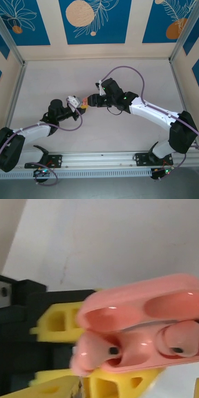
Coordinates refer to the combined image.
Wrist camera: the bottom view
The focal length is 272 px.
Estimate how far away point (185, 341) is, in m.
0.112
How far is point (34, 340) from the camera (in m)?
0.146
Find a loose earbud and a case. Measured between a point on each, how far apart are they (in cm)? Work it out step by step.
Loose earbud: pixel (92, 352), depth ~ 11.9 cm
Case: pixel (150, 307), depth ~ 11.6 cm
Difference in the image plane ~ 3.2 cm
Depth difference = 11.9 - 11.6 = 0.3 cm
Distance = sqrt(difference in the image plane**2 + depth difference**2) = sqrt(3.2**2 + 0.3**2) = 3.2 cm
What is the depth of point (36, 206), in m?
0.517
